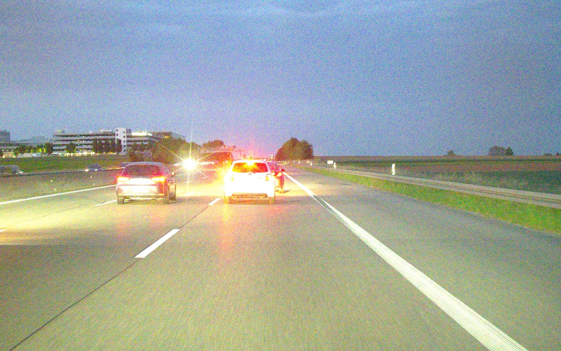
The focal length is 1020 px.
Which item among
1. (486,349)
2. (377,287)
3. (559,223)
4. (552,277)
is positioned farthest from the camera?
(559,223)

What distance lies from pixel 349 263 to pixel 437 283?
8.43 feet

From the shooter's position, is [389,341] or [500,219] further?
[500,219]

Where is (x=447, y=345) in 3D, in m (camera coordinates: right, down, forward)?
(1.36, 1.38, 8.28)

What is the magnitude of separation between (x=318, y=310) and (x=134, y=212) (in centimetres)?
1885

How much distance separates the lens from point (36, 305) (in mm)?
10515

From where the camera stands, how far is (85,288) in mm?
11909

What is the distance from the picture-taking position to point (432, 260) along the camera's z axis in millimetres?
15258

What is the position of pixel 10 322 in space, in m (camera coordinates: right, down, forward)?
(-2.50, 1.35, 9.43)

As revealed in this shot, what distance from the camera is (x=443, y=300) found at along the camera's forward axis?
11007 millimetres

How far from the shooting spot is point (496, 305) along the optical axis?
10562mm

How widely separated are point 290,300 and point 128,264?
13.6 ft

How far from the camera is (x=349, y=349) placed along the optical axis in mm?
8135

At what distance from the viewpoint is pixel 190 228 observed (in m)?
21.9

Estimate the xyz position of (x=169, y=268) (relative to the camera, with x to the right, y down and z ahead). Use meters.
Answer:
(-1.53, 1.27, 14.01)

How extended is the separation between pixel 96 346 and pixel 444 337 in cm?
293

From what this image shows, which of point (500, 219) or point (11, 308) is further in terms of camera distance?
point (500, 219)

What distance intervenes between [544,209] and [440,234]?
12.6 ft

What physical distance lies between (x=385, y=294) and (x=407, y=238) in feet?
26.8

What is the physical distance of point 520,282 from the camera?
1255 centimetres

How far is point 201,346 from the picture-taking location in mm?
8199

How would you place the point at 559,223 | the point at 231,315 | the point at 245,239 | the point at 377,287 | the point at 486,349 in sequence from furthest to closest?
the point at 559,223 → the point at 245,239 → the point at 377,287 → the point at 231,315 → the point at 486,349

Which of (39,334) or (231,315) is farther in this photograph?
(231,315)
